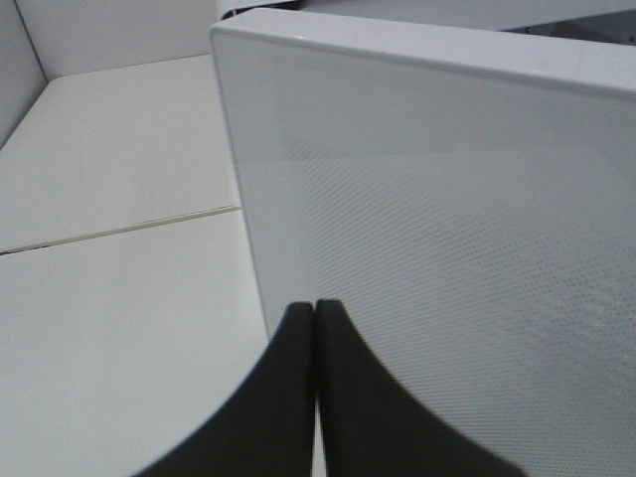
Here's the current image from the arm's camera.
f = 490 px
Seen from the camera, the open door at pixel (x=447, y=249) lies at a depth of 6.3 inches.
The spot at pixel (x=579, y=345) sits 5.7 inches from the camera.
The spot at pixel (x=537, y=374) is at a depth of 6.4 inches.
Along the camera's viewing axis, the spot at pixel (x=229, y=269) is 18.2 inches out.
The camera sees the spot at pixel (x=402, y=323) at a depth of 7.6 inches.
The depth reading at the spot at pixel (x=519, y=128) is 5.0 inches.
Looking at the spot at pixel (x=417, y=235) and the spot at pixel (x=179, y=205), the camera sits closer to the spot at pixel (x=417, y=235).
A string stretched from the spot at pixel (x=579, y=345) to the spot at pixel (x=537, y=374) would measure 0.9 inches.
